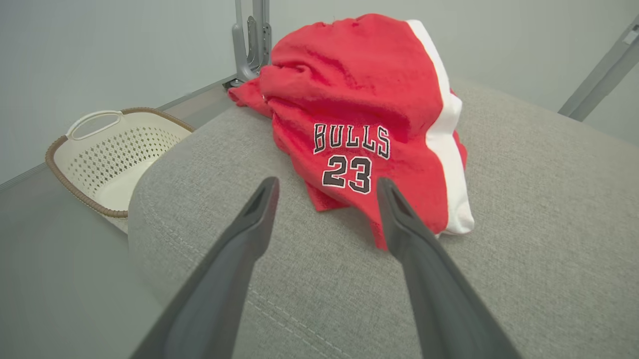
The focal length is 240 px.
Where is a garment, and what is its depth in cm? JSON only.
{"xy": [353, 93], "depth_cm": 18.0}
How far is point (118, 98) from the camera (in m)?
0.595
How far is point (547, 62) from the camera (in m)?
0.583
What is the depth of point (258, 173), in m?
0.214
